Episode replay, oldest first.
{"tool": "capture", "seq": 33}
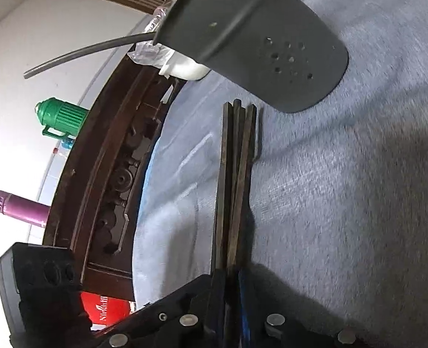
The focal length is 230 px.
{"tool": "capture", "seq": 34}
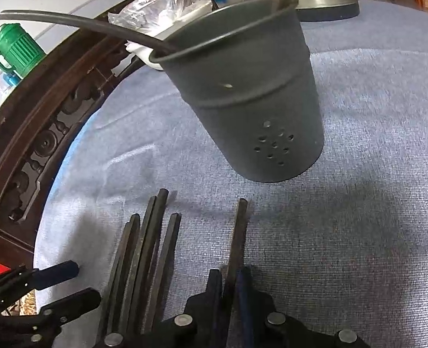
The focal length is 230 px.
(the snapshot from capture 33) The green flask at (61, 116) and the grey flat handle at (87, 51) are 0.845 m apart.
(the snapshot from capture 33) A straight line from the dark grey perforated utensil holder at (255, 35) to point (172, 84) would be 0.611 m long.
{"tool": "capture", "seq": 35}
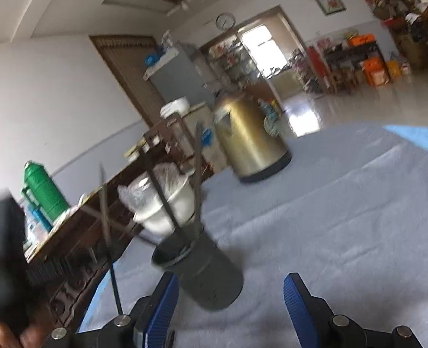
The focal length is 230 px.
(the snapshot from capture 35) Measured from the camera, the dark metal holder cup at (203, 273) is 0.246 m away.
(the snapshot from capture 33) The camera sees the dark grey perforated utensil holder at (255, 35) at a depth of 0.101 m.
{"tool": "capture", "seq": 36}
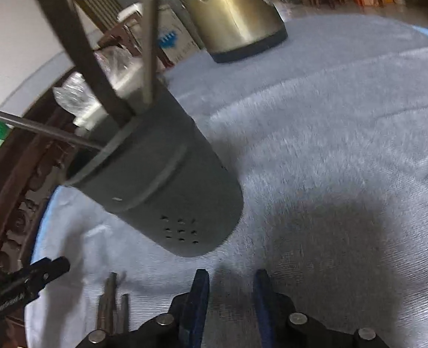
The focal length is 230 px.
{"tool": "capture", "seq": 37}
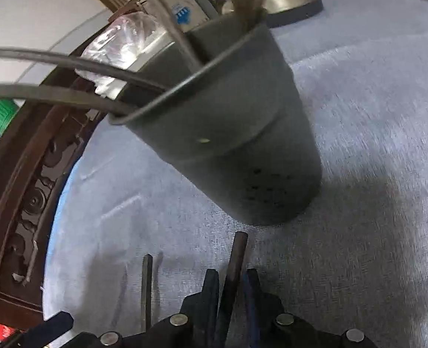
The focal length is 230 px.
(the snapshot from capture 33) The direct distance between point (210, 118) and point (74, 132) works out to 0.788 m.
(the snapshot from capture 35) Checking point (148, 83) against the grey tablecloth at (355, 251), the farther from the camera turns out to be point (148, 83).
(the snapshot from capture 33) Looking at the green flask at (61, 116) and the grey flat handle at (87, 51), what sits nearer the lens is the grey flat handle.
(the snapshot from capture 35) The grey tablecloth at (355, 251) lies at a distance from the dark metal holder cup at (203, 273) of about 0.184 m.
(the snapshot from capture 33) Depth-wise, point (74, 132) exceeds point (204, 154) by 0.563 m.
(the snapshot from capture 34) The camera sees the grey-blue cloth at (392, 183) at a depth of 0.109 m.
